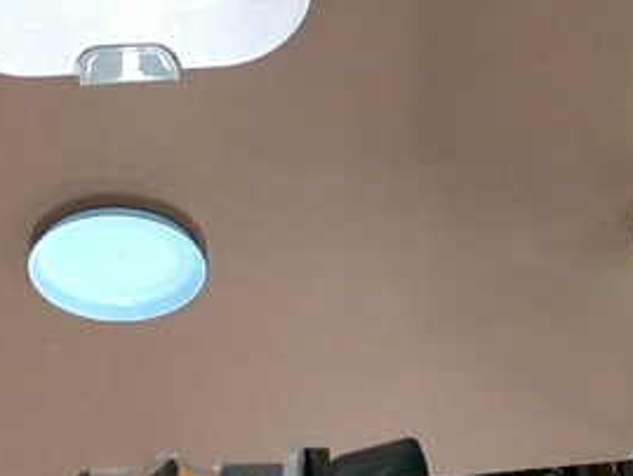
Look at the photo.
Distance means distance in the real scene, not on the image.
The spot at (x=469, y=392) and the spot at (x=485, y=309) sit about 216 mm from each other.
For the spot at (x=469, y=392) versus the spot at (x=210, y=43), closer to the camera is the spot at (x=210, y=43).
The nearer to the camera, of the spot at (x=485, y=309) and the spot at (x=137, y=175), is the spot at (x=137, y=175).
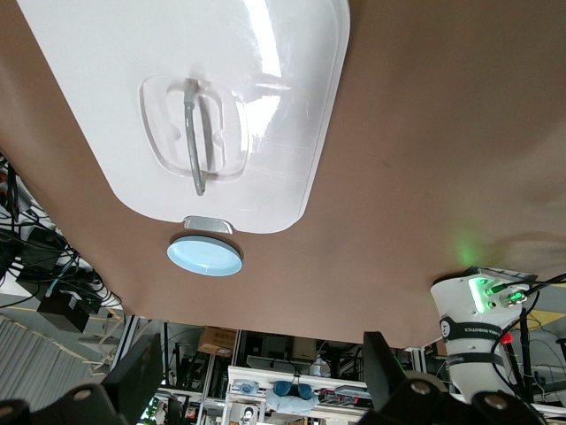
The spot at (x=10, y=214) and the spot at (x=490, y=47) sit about 918 mm from each other.
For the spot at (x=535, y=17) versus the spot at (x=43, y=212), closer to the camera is the spot at (x=535, y=17).
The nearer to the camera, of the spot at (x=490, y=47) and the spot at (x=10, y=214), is the spot at (x=490, y=47).
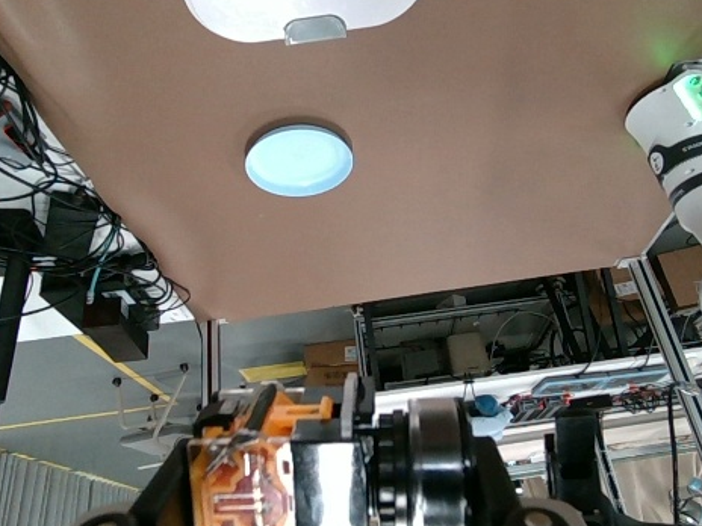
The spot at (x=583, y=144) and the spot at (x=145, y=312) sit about 1052 mm from each other.
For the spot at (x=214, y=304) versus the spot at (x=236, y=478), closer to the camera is the spot at (x=236, y=478).
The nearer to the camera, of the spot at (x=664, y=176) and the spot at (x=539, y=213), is the spot at (x=664, y=176).
